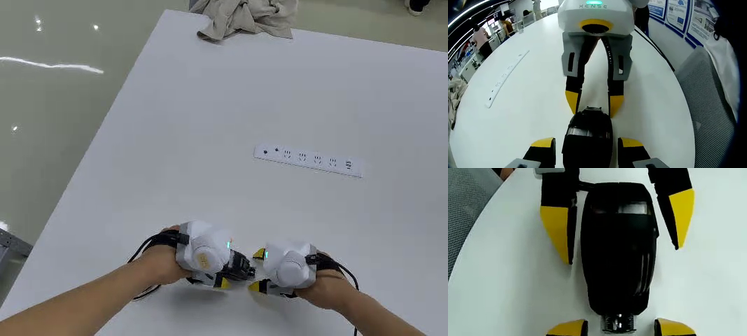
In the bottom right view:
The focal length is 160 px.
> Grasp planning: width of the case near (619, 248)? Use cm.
roughly 4.2 centimeters
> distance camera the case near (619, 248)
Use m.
0.084 meters, roughly.
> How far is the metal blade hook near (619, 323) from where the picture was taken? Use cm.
Estimated at 11.0 centimeters.
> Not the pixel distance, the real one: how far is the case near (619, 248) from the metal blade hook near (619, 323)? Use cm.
The distance is about 6.3 centimeters.
